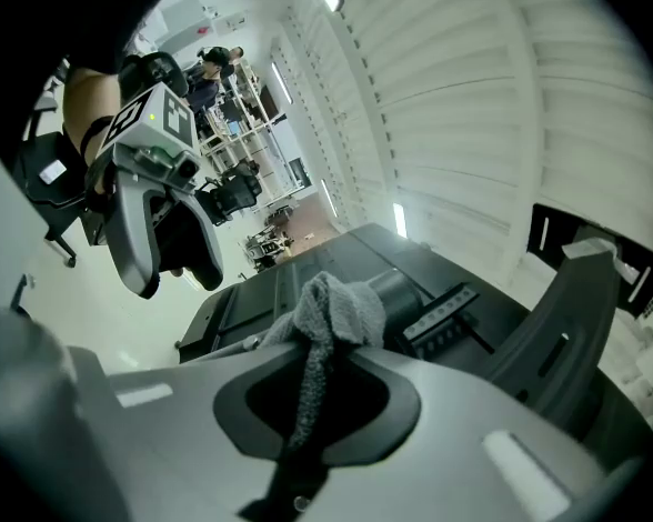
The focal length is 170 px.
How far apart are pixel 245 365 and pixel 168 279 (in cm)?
205.7

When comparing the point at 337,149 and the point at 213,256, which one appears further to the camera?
the point at 337,149

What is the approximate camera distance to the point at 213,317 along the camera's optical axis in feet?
1.331

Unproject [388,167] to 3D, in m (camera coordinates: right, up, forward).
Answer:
(0.856, 1.290, 2.048)

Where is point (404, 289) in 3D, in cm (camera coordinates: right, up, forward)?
(6.3, -2.3, 12.8)

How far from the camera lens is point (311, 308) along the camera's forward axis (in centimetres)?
9.4

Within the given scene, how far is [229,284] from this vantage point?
2450 mm

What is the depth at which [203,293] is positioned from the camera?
5.916ft

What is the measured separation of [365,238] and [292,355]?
489 millimetres

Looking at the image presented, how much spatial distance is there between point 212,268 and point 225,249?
10.510 feet

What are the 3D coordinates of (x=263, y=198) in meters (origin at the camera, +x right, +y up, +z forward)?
(-1.851, 1.848, 4.568)

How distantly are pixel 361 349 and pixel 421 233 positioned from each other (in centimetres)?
259.3

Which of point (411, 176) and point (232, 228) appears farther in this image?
point (232, 228)

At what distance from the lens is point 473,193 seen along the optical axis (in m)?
1.165

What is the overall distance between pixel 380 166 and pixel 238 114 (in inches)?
150.44

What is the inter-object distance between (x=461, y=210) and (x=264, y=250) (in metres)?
3.695

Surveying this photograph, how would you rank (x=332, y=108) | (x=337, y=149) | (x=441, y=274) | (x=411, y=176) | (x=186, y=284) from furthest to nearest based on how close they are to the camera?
(x=337, y=149) > (x=332, y=108) > (x=411, y=176) > (x=186, y=284) > (x=441, y=274)

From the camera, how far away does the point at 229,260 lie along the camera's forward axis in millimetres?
2774

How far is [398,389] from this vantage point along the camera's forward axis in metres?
0.053

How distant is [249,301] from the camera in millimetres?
457

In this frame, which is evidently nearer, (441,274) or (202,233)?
(202,233)

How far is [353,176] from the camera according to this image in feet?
11.213

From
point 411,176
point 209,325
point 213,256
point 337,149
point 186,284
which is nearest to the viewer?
point 213,256
